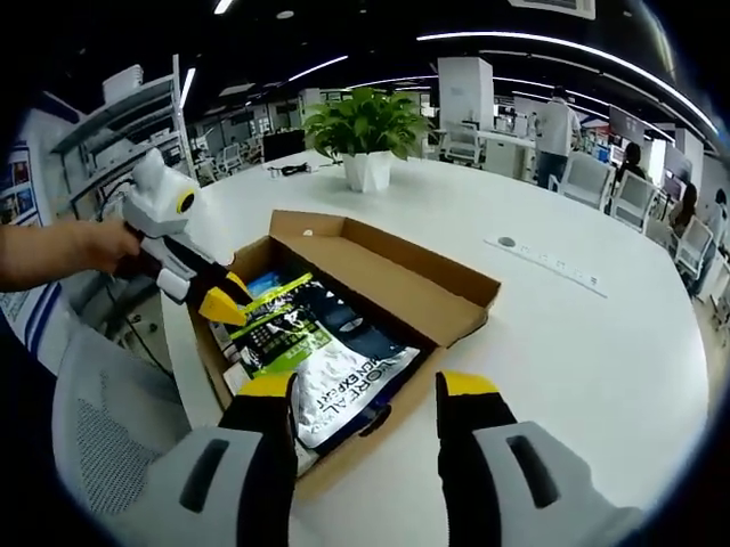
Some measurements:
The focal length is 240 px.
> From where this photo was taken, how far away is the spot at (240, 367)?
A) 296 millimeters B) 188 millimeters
B
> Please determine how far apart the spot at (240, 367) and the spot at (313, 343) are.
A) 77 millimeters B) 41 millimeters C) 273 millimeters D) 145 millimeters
A
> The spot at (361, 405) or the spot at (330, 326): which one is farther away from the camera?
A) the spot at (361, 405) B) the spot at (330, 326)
B
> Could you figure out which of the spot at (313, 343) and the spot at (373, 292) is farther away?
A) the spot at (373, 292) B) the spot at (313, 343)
A
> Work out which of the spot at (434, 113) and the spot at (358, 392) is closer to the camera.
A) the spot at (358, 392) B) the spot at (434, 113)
A
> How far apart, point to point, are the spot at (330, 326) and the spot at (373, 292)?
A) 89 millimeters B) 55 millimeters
B
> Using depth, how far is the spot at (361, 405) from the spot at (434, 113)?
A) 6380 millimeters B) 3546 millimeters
A
